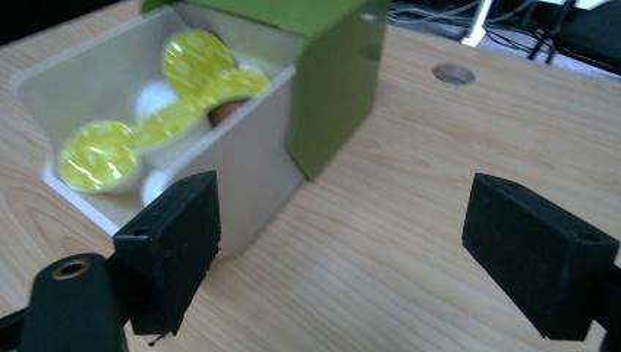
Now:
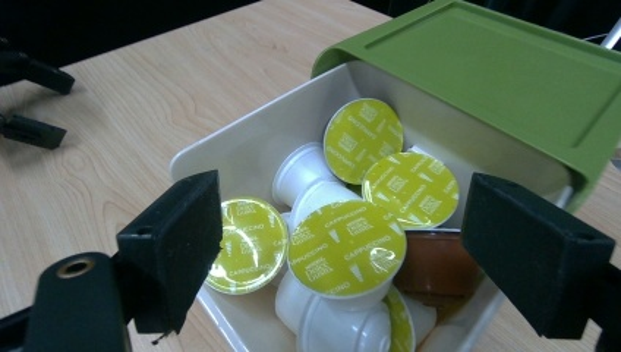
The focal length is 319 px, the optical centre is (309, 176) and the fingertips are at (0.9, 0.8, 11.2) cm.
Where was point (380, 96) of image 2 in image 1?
[203, 27]
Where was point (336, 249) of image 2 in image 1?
[159, 127]
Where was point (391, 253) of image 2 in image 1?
[194, 116]
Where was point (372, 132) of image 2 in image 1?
[203, 57]
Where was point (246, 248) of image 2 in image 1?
[105, 157]
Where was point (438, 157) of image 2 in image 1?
[259, 68]
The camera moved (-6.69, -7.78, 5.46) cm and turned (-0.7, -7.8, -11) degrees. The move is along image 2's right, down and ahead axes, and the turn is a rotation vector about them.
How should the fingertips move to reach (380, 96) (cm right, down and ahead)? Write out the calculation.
In image 1: (203, 27)
Lens distortion: small
Corrected for the turn = (203, 27) rotated by (0.7, 7.8, 11) degrees = (278, 14)
Parallax in x = 278 - 380 = -102 px
Pixels from centre = 278 - 309 = -31 px
Depth = (focal length × move right - pixels from centre × move ahead) / parallax = (319 × (-6.69) - (-31) × 5.46) / (-102) = (-2134.11 - (-169.26)) / (-102) = -1964.85 / (-102) = 19.3 cm
Right of the camera = (x - centre x) × depth / focal length = (380 - 309) × 19.3 / 319 = 4.3 cm
Down from the camera = (y - centre y) × depth / focal length = (96 - 176) × 19.3 / 319 = -4.8 cm
Offset = (right, down, depth) - fingertips = (4.3, -4.8, 19.3) - (0.9, 0.8, 11.2) = (3.4, -5.6, 8.1) cm
Between the fingers? no
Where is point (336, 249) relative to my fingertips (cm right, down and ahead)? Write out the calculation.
In image 1: (159, 127)
Lens distortion: small
Corrected for the turn = (159, 127) rotated by (0.7, 7.8, 11) degrees = (220, 103)
Parallax in y = 103 - 249 = -146 px
Pixels from centre = 103 - 176 = -73 px
Depth = (focal length × move down - pixels from centre × move ahead) / parallax = (319 × (-7.78) - (-73) × 5.46) / (-146) = (-2481.82 - (-398.58)) / (-146) = -2083.24 / (-146) = 14.3 cm
Right of the camera = (x - centre x) × depth / focal length = (336 - 309) × 14.3 / 319 = 1.2 cm
Down from the camera = (y - centre y) × depth / focal length = (249 - 176) × 14.3 / 319 = 3.3 cm
Offset = (right, down, depth) - fingertips = (1.2, 3.3, 14.3) - (0.9, 0.8, 11.2) = (0.3, 2.5, 3.1) cm
Between the fingers? no
